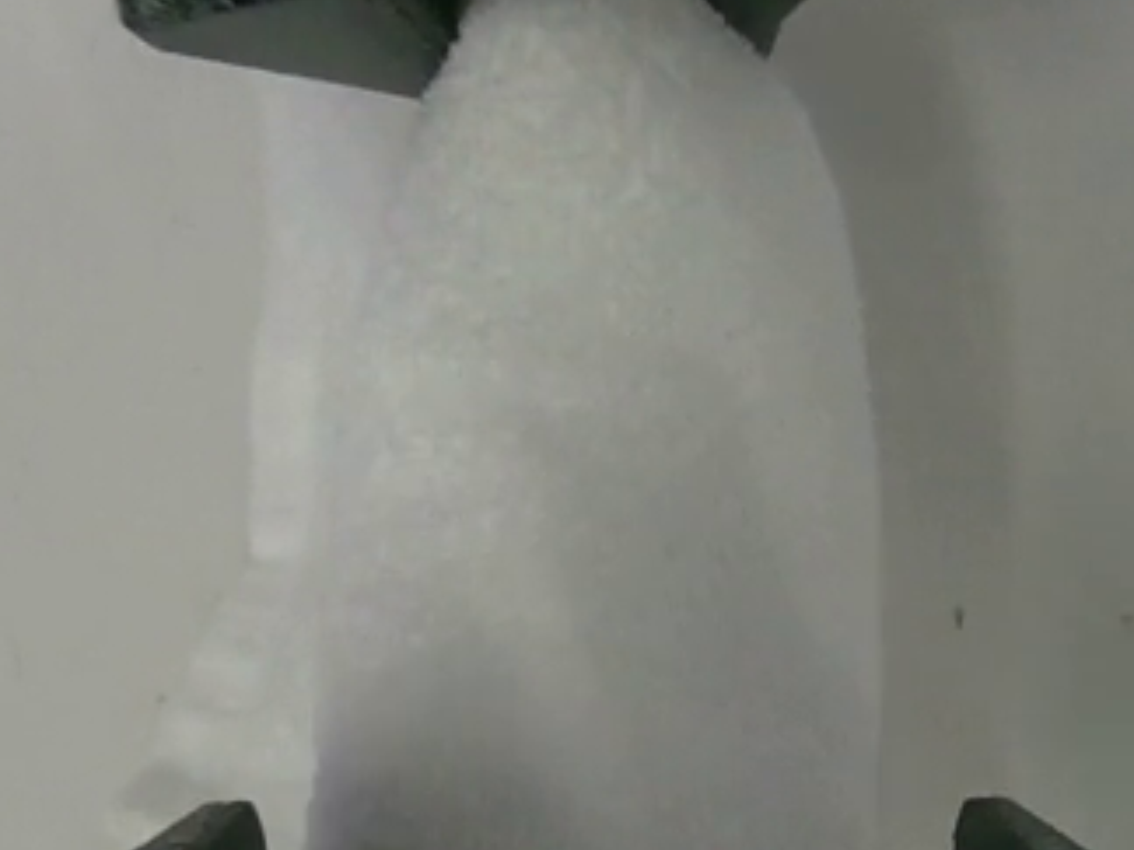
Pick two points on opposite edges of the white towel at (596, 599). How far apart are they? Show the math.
Real size ≈ 5.8 cm
Edges: (316, 599), (876, 599)
Apparent size = 876 − 316 = 560 px
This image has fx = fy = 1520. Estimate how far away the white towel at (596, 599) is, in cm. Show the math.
Depth = focal length × real size ÷ apparent size = 1520 × 5.8 ÷ 560 = 15.7 cm
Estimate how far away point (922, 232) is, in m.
0.198
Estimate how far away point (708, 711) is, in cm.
14.7
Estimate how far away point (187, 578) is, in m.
0.244
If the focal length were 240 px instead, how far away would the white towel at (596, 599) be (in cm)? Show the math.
Depth = focal length × real size ÷ apparent size = 240 × 5.8 ÷ 560 = 2.5 cm
